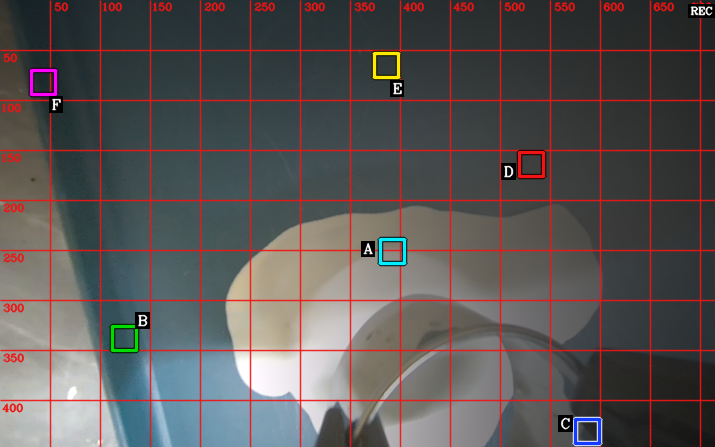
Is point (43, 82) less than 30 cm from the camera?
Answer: Yes
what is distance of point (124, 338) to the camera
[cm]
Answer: 12.1
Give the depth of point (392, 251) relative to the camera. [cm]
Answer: 14.0
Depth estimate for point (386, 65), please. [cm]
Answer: 13.0
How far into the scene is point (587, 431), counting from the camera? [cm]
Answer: 10.3
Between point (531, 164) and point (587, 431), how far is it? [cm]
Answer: 8.7
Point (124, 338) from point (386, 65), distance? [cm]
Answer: 12.2
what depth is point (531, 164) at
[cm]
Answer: 14.9
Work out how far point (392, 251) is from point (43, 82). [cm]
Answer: 11.8
